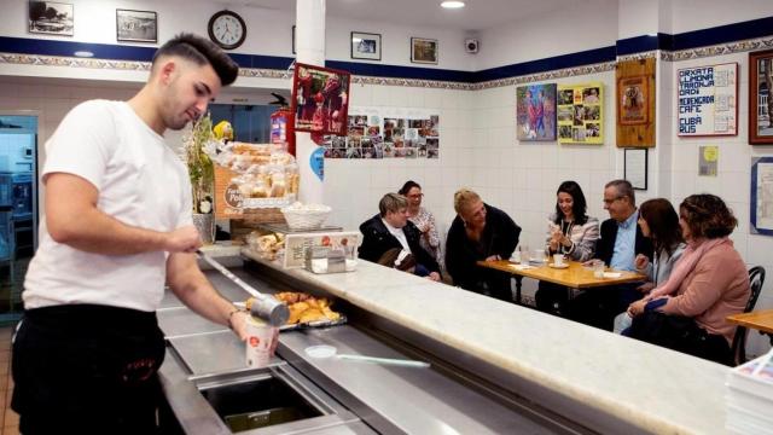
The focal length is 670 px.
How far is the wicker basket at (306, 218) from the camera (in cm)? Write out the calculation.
Edge pixels: (281, 211), (331, 211)
Actual size ~ 22.8 cm
Size in the image = 331 - 281 = 50 px
Distance = focal length * actual size / size in the image = 670 * 22.8 / 50 = 305.5 cm
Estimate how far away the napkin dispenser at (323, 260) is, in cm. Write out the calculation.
Edge pixels: (305, 260), (346, 260)
Actual size ~ 18.0 cm
Size in the image = 346 - 305 = 41 px
Distance = focal length * actual size / size in the image = 670 * 18.0 / 41 = 294.1 cm
